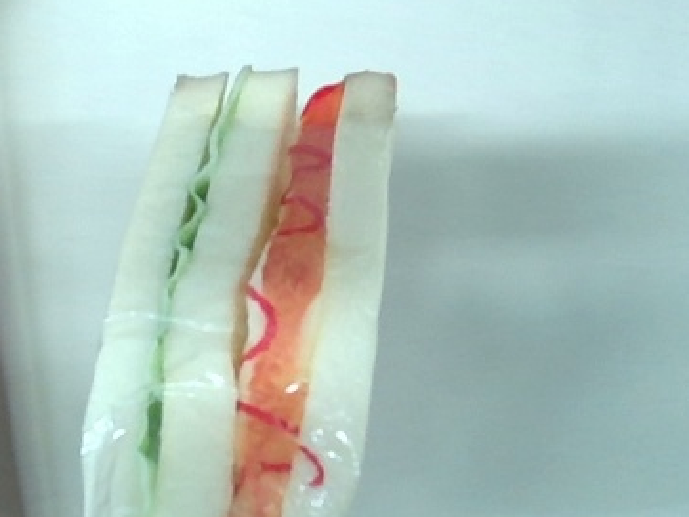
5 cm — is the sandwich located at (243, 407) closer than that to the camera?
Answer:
no
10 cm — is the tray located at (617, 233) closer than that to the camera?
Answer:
no
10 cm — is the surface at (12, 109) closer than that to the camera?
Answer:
no
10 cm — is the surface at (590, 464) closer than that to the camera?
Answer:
no
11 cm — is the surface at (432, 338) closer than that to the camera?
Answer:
no
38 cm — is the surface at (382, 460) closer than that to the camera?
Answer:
yes
